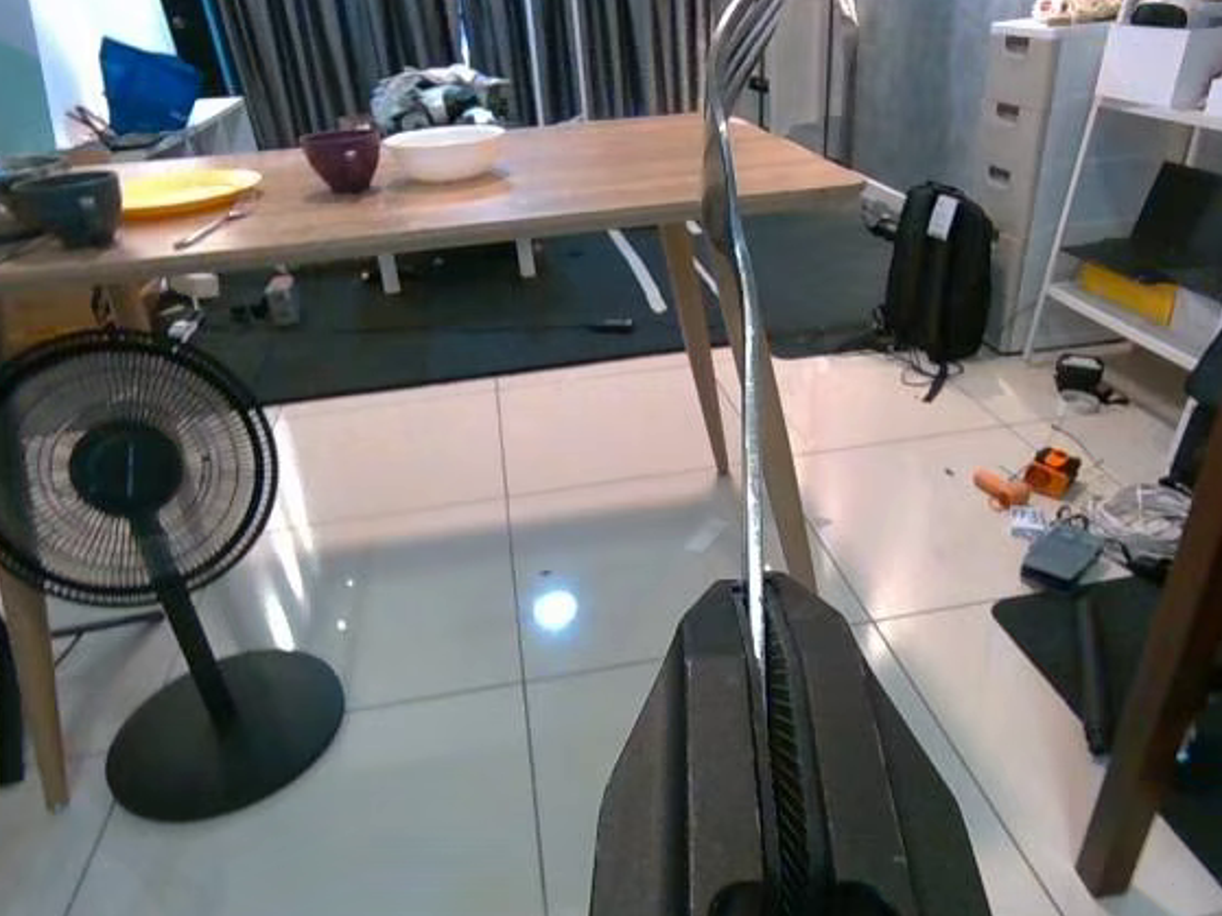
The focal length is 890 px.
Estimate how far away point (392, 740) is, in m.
1.171
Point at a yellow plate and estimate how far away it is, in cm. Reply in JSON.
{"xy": [189, 189], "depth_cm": 101.7}
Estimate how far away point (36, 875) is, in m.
1.017
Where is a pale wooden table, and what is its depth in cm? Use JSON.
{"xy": [604, 178], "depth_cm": 99.2}
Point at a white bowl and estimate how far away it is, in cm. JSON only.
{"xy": [447, 151], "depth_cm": 100.2}
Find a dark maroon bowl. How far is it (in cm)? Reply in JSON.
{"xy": [344, 156], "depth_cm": 98.9}
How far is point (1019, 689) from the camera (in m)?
1.186
